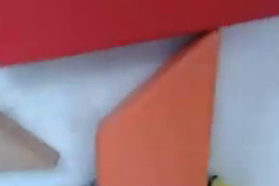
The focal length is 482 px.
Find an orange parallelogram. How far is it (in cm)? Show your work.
Position in the image: (155, 149)
Edges: (95, 158), (207, 169)
Size in pixels = √((207 - 95)² + (169 - 158)²) = 113 px
Real size ≈ 2.6 cm
Depth = focal length · real size / size in pixels = 482 · 2.6 / 113 = 11.1 cm
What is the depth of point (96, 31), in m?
0.10
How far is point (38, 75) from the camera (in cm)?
10.9
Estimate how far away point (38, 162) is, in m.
0.11
